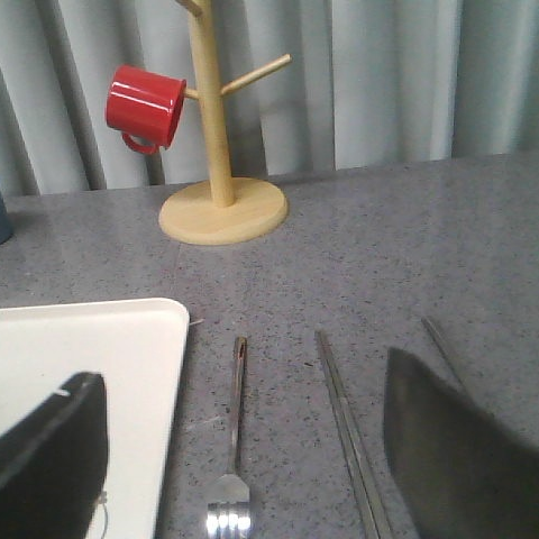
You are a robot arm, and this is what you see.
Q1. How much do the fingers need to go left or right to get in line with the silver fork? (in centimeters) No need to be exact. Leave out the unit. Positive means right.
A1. -1

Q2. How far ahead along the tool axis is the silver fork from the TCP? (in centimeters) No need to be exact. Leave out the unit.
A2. 16

